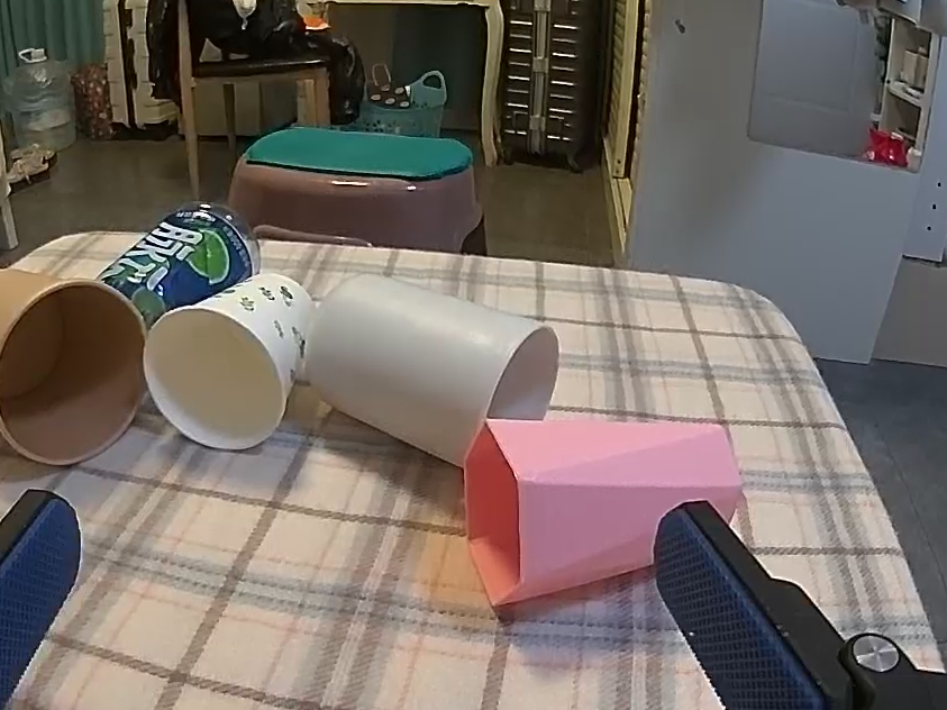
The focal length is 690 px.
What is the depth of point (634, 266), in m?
1.305
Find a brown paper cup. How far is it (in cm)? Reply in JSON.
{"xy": [48, 353], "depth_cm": 36.3}
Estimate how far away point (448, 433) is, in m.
0.284
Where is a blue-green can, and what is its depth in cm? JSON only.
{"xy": [199, 252], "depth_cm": 38.1}
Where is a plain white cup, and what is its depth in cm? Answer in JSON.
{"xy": [417, 363], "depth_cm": 29.0}
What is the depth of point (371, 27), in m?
2.527
